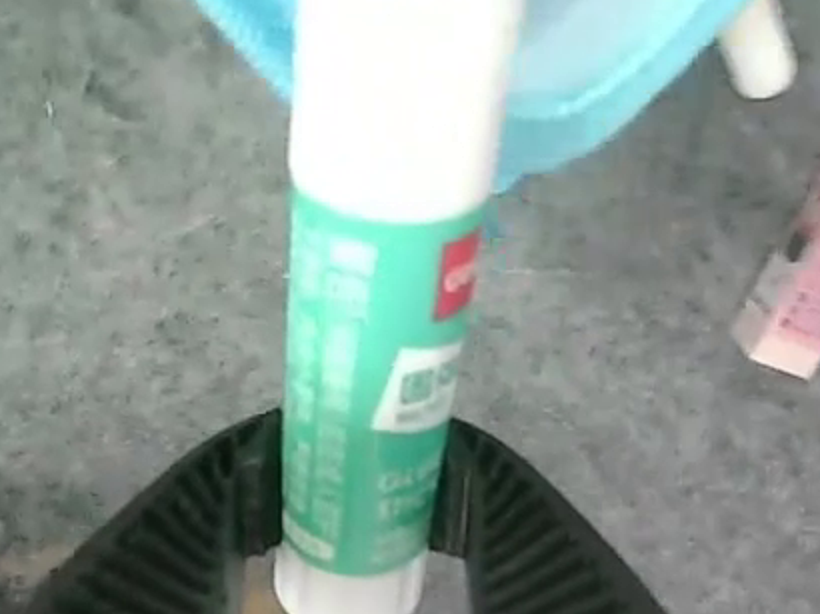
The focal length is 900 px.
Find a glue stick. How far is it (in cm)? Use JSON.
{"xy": [409, 13], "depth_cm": 8.4}
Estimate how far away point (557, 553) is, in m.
0.103
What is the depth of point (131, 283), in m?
0.213
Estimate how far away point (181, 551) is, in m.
0.101
